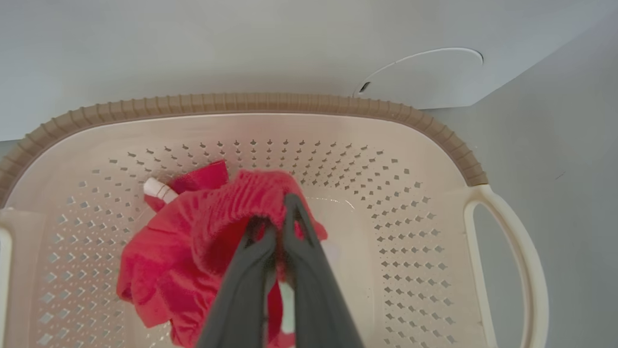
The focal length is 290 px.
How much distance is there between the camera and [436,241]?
20.2 cm

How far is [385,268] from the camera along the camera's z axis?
0.24 m

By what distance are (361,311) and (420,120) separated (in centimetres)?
16.9

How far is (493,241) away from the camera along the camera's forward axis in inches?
14.28

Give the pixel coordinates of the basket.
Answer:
[241, 103]

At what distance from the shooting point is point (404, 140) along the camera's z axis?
0.21 m

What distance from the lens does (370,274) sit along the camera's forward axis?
10.21 inches

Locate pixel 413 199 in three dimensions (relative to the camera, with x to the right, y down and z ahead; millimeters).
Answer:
(78, 19, 220)

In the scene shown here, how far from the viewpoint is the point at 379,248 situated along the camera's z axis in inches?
9.92

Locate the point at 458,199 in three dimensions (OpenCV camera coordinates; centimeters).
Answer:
(9.5, 1.6, 19.0)

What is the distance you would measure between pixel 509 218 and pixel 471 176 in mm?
34

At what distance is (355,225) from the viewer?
280mm

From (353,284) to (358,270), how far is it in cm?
1.4

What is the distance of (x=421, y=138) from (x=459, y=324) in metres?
0.12

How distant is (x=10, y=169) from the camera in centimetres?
14.6
